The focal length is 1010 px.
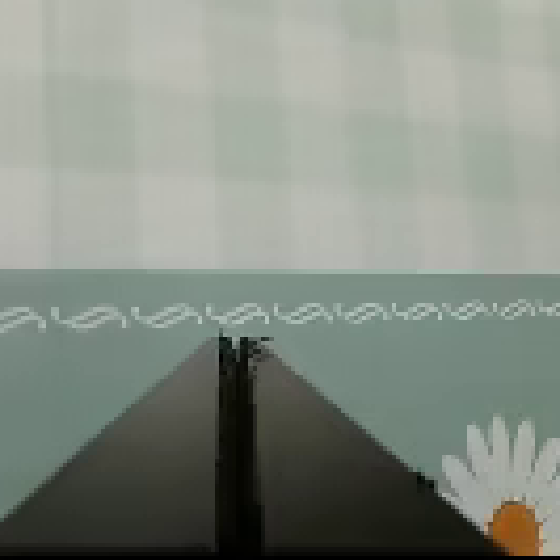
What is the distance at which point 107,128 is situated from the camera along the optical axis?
41.0 centimetres

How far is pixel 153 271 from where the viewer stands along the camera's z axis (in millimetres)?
413

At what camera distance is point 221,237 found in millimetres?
435

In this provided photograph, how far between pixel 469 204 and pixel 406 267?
5.9cm

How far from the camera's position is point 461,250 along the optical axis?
1.702 feet

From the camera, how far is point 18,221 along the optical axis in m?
0.382

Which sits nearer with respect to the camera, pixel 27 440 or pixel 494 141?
pixel 27 440

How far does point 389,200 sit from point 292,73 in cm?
7.9

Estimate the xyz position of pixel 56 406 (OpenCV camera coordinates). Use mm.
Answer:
(-84, 47, 381)

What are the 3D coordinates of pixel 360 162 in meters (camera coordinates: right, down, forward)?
(0.039, -0.057, 0.488)

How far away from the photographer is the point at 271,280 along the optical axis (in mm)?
447

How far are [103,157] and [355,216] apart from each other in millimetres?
132

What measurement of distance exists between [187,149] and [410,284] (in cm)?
13.4

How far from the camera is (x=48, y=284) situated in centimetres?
38.6

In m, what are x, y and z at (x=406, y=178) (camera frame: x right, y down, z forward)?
(0.063, -0.050, 0.504)

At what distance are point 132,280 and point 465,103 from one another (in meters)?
0.225

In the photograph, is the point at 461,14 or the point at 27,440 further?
the point at 461,14

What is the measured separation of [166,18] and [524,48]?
0.235 m

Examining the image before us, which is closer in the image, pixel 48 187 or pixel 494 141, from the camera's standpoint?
pixel 48 187

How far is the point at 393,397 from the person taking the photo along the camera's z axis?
0.478 metres

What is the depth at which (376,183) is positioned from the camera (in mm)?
492
